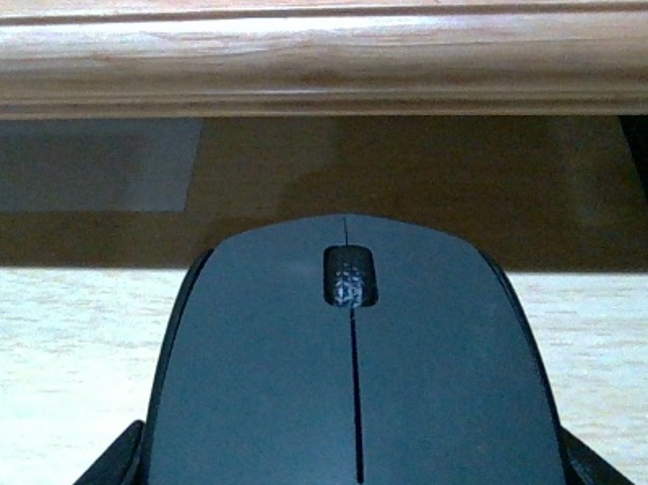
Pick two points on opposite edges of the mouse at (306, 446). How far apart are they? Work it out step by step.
Physical size ~ 5.5 cm
Edge pixels: (145, 446), (561, 446)
Size in the image = 561 - 145 = 416 px
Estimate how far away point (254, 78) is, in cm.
12.9
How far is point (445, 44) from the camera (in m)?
0.122
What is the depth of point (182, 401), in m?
0.088
